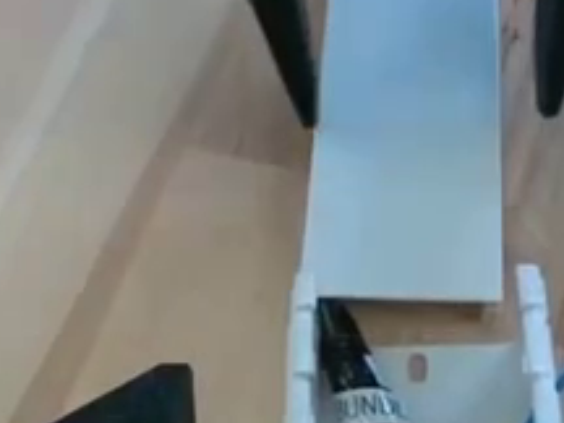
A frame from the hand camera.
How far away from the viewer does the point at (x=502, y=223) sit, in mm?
Approximately 217 mm.
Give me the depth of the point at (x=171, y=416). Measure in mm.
94 mm from the camera.
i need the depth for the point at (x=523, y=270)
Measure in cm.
I'd say 21.3 cm.
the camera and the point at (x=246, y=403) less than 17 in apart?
Yes
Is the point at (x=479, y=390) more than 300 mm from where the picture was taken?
No
